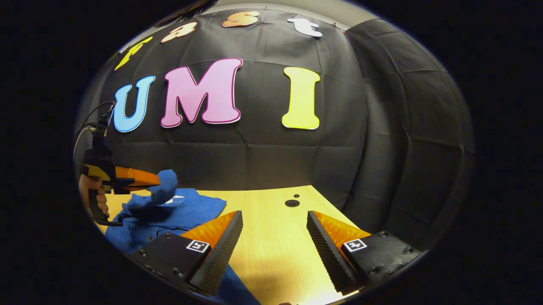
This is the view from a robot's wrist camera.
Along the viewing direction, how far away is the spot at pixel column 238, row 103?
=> 45.2 centimetres
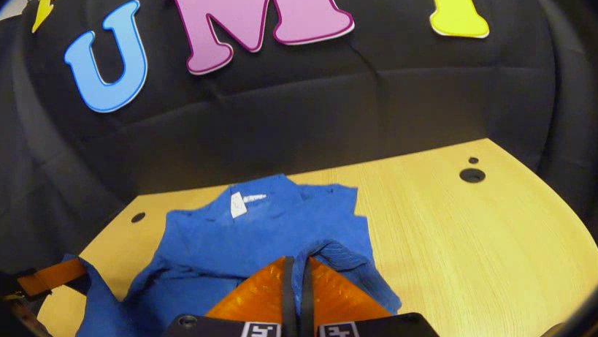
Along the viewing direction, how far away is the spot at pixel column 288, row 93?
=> 44.9 centimetres
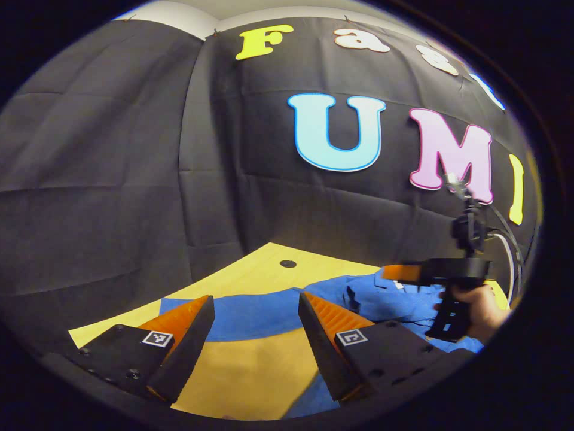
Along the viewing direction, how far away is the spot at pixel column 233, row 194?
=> 79.1 centimetres
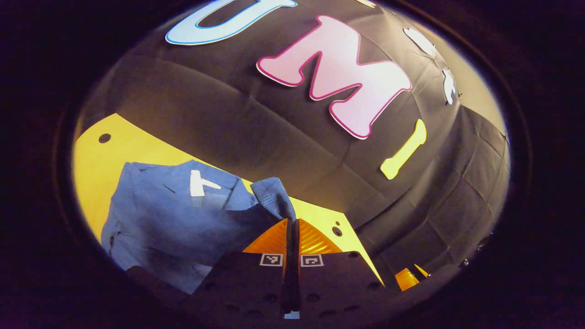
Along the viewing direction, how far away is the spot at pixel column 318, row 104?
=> 31.8 centimetres
